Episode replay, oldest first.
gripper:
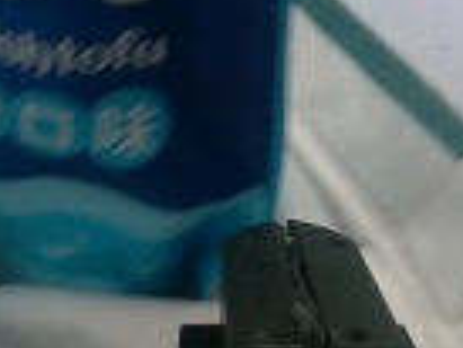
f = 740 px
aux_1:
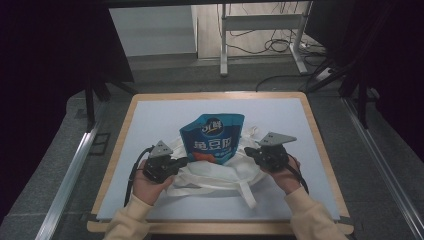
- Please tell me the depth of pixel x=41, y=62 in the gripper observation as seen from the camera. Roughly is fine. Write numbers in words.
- one hundred thirty millimetres
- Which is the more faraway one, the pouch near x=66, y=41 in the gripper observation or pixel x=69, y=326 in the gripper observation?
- pixel x=69, y=326 in the gripper observation
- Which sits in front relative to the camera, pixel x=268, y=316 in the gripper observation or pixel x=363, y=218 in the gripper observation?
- pixel x=268, y=316 in the gripper observation
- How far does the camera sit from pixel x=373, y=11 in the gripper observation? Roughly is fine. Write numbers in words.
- three hundred thirty-eight millimetres
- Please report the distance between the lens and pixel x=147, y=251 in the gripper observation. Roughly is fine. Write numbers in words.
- one hundred sixty-one millimetres
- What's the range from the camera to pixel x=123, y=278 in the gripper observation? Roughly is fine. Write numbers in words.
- one hundred sixty-eight millimetres
